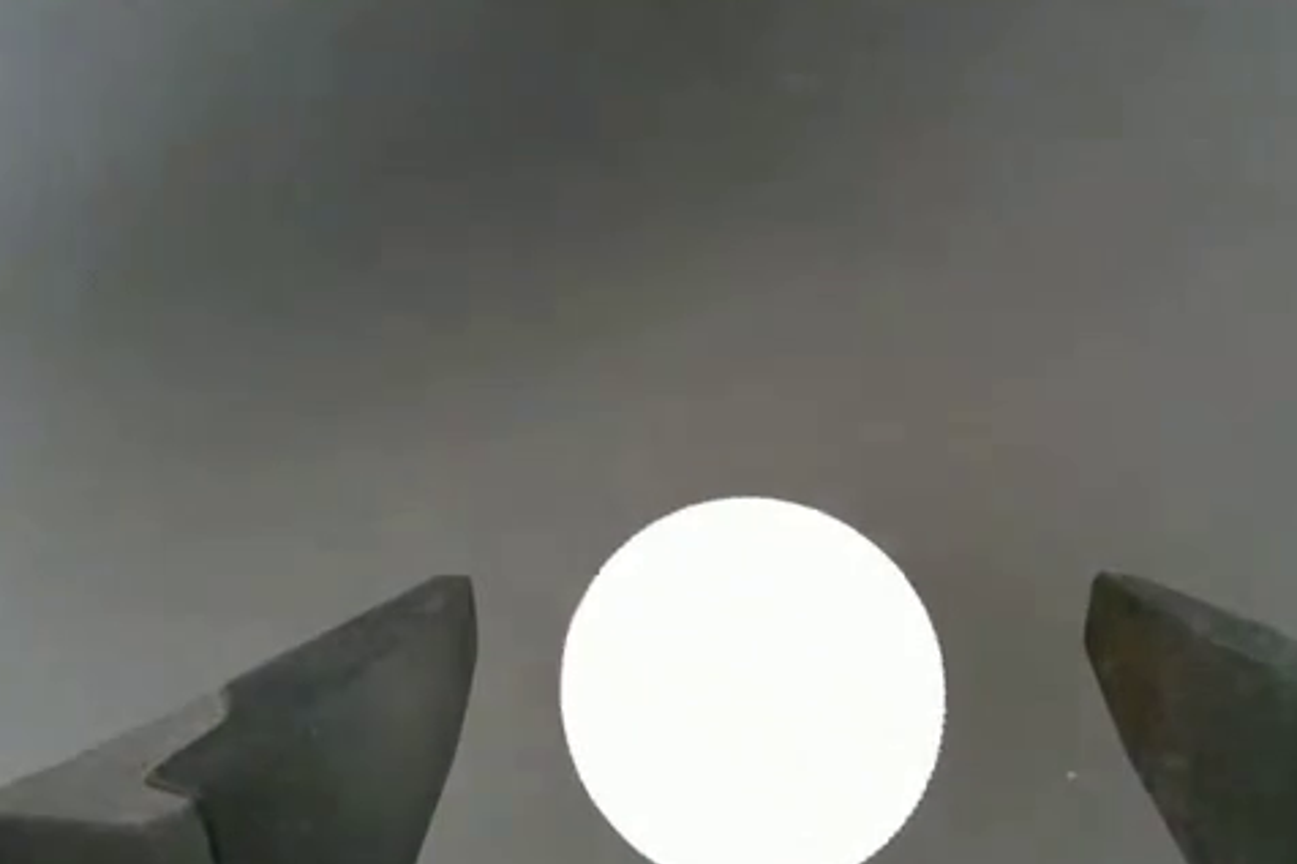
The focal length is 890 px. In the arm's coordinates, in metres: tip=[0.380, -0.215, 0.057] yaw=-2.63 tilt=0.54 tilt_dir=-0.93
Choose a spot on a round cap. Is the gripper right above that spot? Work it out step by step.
Round cap: at (753, 693)
Where the gripper would land: (775, 617)
Offset right in the picture ≈ -0.003 m
Offset up in the picture ≈ -0.009 m
Picture right, in the arm's axes = (cos(yaw), sin(yaw)) = (cos(-2.63), sin(-2.63)) = (-0.872, -0.490)
Picture up, in the arm's axes = (-sin(yaw), cos(yaw)) = (0.490, -0.872)
Move = offset right × picture right + offset up × picture up = -0.003 × (-0.872, -0.490) + (-0.009) × (0.490, -0.872) = (-0.002, 0.009) m
Goal = tip + move = (0.380, -0.215) + (-0.002, 0.009) = (0.378, -0.206) m
Length of the move = √((-0.002)² + 0.009²) = 0.009 m
Lined up (within 0.02 m)? 0.009 < 0.02, so yes
